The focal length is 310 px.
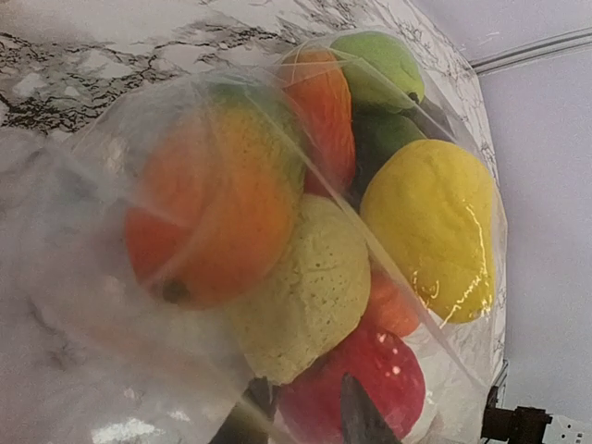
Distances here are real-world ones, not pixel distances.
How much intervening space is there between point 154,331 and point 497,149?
2.495 ft

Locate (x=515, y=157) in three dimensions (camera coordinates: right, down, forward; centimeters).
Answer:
(49.4, -16.3, 59.2)

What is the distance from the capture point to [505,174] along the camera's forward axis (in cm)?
61.2

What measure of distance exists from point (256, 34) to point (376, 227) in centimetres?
15.8

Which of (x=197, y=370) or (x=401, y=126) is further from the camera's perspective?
(x=401, y=126)

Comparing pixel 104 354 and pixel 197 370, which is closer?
pixel 104 354

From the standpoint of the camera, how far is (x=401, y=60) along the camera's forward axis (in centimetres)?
18.3

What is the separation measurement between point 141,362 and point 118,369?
1.2cm

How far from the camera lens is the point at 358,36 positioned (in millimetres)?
183

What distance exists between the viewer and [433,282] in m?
0.136

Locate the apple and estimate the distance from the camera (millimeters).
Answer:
[379, 389], 133 millimeters

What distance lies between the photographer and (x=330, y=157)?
0.155 metres

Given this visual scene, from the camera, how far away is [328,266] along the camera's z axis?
0.123 meters

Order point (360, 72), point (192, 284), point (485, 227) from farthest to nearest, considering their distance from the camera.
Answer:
point (360, 72)
point (485, 227)
point (192, 284)

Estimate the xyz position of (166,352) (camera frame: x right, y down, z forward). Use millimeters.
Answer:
(-67, 62, 137)

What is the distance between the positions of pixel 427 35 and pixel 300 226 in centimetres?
47.8

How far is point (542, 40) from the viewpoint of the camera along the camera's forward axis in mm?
479

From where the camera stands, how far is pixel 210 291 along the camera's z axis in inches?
4.41
